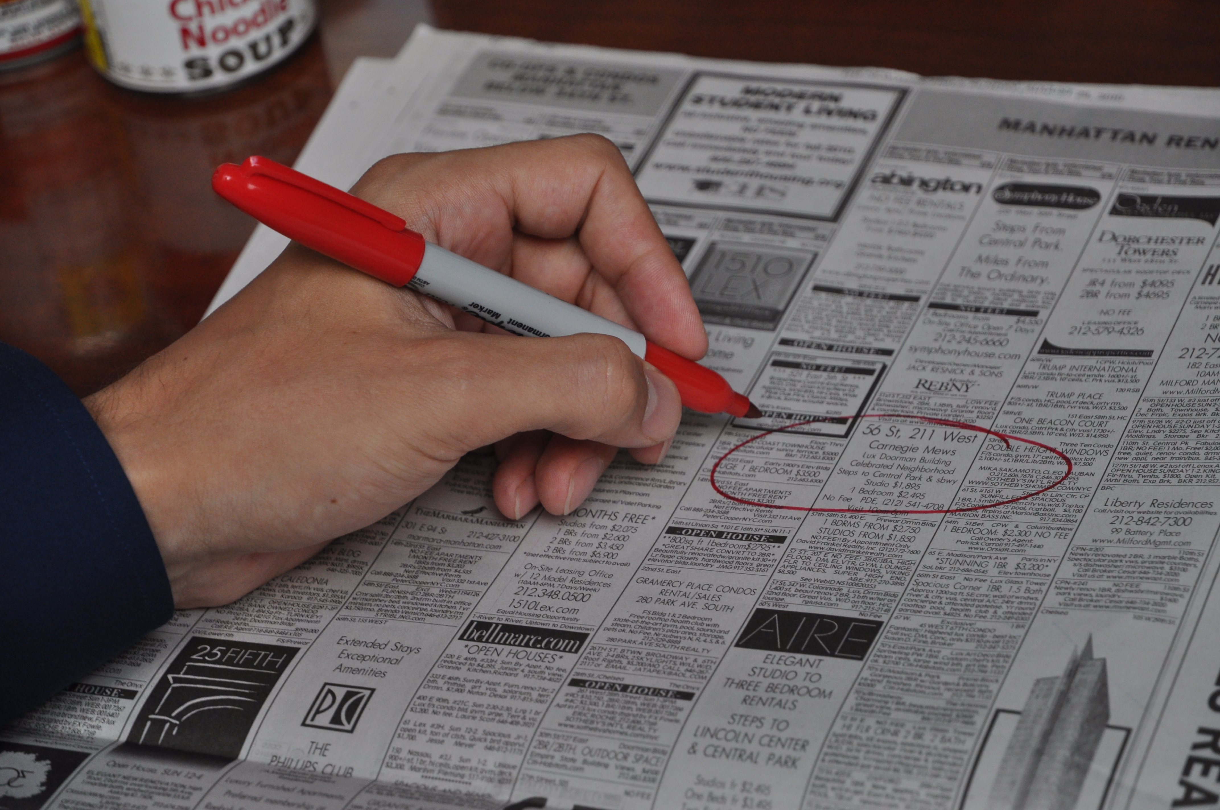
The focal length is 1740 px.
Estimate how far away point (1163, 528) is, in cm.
37.9
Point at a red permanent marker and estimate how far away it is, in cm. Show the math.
Location: (442, 268)
Edge pixels: (217, 171), (759, 415)
Apparent span = sqrt((759 - 217)^2 + (415 - 171)^2) = 594 px
True span ≈ 13.3 cm
Depth = focal length * true span / apparent span = 1740 * 13.3 / 594 = 39.0 cm
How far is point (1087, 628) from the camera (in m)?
0.362
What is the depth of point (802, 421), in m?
0.422
